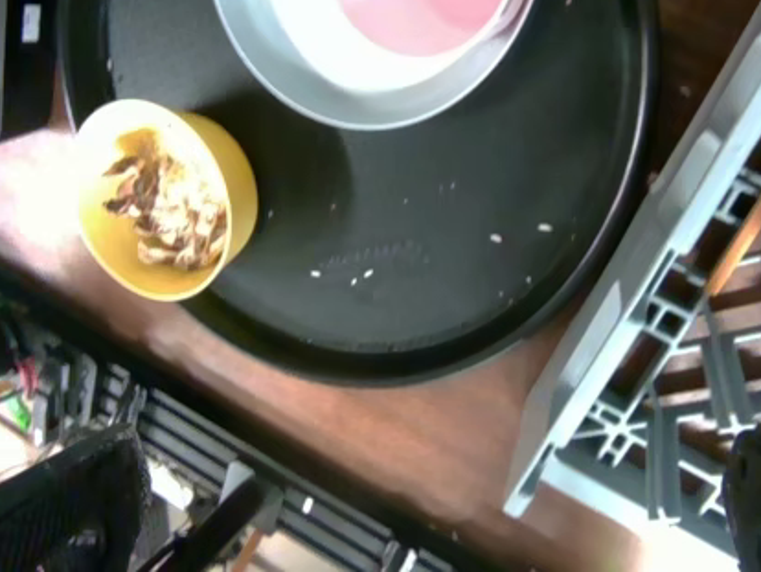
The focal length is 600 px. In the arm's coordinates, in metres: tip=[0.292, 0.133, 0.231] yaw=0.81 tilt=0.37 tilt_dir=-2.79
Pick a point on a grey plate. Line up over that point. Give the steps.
Grey plate: at (385, 111)
Where the gripper would land: (577, 191)
Offset right in the picture ≈ -0.104 m
Offset up in the picture ≈ 0.039 m
Picture right, in the arm's axes = (cos(yaw), sin(yaw)) = (cos(0.81), sin(0.81)) = (0.689, 0.724)
Picture up, in the arm's axes = (-sin(yaw), cos(yaw)) = (-0.724, 0.689)
Move = offset right × picture right + offset up × picture up = -0.104 × (0.689, 0.724) + 0.039 × (-0.724, 0.689) = (-0.100, -0.048) m
Target = tip + move = (0.292, 0.133) + (-0.100, -0.048) = (0.192, 0.085) m
Length of the move = √((-0.100)² + (-0.048)²) = 0.111 m
Lined up to begin with (within 0.02 m)? 0.111 ≥ 0.02, so no
